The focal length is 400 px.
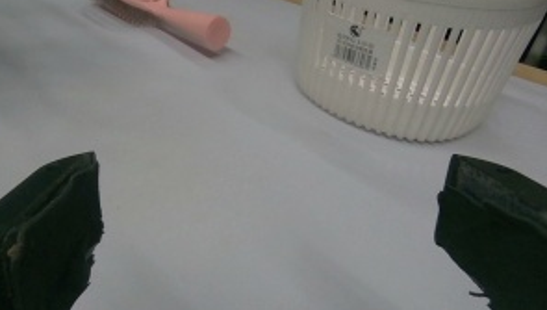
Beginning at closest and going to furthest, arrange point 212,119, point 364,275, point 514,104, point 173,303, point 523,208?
point 523,208 < point 173,303 < point 364,275 < point 212,119 < point 514,104

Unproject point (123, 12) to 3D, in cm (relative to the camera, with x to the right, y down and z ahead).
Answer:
(-17.1, -16.3, 44.0)

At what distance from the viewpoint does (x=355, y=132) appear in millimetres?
295

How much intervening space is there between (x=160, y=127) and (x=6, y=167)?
0.099 metres

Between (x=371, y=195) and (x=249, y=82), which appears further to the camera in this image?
(x=249, y=82)

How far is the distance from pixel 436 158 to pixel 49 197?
255 millimetres

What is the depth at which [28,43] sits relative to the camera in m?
0.364

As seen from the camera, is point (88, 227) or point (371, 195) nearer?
point (88, 227)

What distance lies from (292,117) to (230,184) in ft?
0.292

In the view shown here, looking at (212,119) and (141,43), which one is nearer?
(212,119)

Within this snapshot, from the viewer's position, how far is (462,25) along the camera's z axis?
23.6 cm

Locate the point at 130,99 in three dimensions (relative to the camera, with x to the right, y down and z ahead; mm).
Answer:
(-111, -43, 302)

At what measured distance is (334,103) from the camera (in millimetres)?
301

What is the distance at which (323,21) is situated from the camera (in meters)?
0.277

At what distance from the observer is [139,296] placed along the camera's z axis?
17.1cm

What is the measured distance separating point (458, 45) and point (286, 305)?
0.581 ft

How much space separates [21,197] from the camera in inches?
2.66

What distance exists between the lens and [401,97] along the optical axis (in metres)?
0.271

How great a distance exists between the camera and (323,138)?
0.285 metres

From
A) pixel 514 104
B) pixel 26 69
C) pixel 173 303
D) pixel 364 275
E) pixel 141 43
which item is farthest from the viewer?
pixel 141 43

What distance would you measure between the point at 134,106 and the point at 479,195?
10.23 inches

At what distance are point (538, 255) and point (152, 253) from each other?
0.523 feet

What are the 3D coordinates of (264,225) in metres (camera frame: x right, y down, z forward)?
(-0.005, 0.037, 0.213)
